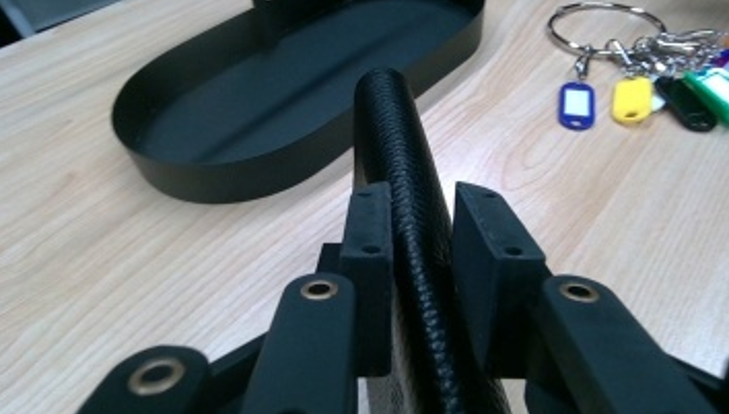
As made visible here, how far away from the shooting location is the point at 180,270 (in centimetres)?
22.9

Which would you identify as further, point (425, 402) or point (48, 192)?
point (48, 192)

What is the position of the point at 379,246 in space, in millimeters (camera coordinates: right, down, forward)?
(3, 7, 77)

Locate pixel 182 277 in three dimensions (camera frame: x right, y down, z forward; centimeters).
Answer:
(-9.1, 3.5, 22.6)

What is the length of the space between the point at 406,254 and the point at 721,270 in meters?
0.182

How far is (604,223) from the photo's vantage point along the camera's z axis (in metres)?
0.222

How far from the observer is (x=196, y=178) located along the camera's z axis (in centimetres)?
24.2

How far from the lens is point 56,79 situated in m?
0.375

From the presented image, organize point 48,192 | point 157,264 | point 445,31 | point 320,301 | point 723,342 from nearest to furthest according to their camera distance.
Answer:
point 320,301
point 723,342
point 157,264
point 48,192
point 445,31

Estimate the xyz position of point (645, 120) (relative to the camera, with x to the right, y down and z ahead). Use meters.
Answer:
(0.174, -0.054, 0.268)

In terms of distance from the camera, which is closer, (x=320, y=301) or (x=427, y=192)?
(x=320, y=301)

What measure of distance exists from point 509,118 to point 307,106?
0.449 ft

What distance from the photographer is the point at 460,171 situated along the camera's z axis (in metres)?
0.256

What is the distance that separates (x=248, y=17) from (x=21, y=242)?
0.219 meters

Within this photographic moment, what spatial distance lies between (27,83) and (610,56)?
461 mm

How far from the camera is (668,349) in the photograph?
0.178m

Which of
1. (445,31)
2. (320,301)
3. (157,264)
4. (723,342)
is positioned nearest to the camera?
(320,301)

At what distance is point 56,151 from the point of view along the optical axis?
0.306m

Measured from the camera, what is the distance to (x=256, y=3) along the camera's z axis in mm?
340

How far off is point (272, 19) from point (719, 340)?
36.0 cm

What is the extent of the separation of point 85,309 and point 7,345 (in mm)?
34

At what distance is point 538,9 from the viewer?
1.231ft

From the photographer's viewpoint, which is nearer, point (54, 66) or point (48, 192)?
point (48, 192)
